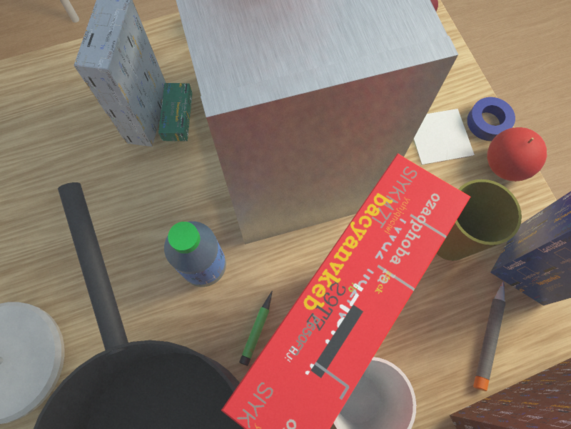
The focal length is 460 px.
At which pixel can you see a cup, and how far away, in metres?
[380,400], 0.524 metres

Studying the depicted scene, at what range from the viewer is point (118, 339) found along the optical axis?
0.44m

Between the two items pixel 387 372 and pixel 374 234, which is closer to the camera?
pixel 374 234

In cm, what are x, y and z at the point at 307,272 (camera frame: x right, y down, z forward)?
(2.7, 7.2, 57.7)

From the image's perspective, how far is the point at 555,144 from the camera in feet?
5.18

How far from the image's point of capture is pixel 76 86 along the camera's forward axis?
66.8 centimetres

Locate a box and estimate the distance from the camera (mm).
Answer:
(122, 70), 510 mm

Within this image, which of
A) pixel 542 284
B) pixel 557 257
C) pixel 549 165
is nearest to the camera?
pixel 557 257

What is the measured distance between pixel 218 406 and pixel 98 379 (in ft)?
0.43

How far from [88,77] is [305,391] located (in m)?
0.41

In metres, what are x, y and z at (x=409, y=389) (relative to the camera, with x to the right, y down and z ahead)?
(0.117, 0.165, 0.440)

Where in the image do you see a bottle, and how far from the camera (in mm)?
(195, 253), 477 mm

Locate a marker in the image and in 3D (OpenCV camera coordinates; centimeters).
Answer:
[490,340], at (23.7, 14.6, 53.6)

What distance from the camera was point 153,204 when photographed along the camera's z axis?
0.61m

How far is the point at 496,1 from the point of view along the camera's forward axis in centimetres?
178.3

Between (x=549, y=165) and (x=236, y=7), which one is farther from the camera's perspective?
(x=549, y=165)

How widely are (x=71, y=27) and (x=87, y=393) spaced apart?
5.419 feet

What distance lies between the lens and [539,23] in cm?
174.9

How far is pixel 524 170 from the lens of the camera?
1.873ft

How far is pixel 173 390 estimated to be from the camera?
528 mm

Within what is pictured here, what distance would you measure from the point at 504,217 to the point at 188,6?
0.39 metres
